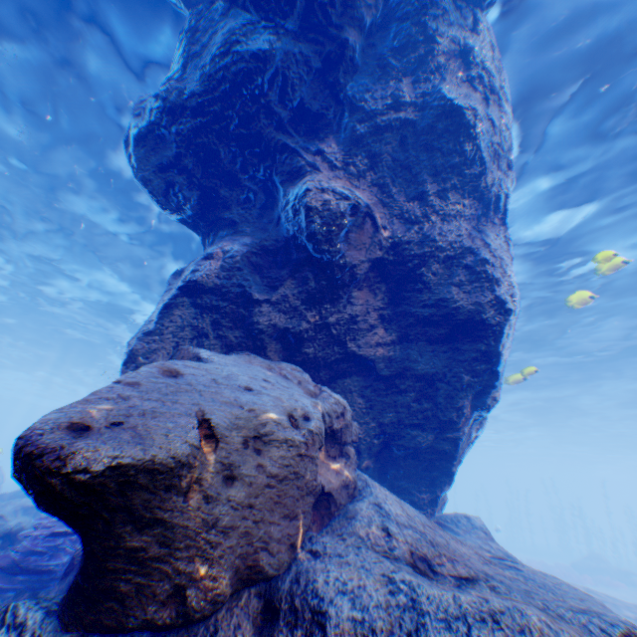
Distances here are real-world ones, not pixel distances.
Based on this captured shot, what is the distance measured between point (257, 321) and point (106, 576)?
11.4ft

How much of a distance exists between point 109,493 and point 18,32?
11.5 meters

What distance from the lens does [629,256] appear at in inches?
468

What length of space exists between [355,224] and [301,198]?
0.90m

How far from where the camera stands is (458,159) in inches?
213

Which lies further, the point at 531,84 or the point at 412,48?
the point at 531,84

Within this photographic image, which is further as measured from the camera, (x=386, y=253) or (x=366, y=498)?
(x=386, y=253)

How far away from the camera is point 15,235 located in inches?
575

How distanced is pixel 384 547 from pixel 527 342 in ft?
64.2

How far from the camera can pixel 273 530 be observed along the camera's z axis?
2473 mm

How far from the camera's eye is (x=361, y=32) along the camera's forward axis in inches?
195

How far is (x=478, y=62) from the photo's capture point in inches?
220

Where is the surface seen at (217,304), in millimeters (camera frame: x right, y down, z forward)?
(-1587, -227, 5004)

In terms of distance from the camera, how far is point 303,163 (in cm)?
515

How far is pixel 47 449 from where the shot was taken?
153cm

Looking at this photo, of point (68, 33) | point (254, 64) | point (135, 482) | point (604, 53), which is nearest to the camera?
point (135, 482)

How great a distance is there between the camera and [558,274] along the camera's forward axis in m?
13.2

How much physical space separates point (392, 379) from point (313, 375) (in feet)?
4.73

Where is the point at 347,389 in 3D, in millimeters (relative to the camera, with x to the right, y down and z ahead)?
(523, 1268, 5676)

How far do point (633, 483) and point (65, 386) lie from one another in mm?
114994

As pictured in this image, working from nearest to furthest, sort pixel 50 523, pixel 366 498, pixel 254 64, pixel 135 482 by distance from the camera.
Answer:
pixel 135 482 < pixel 366 498 < pixel 254 64 < pixel 50 523

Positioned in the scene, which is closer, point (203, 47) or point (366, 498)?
point (366, 498)

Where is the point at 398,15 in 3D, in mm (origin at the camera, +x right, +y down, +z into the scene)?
(1308, -4947, 5199)
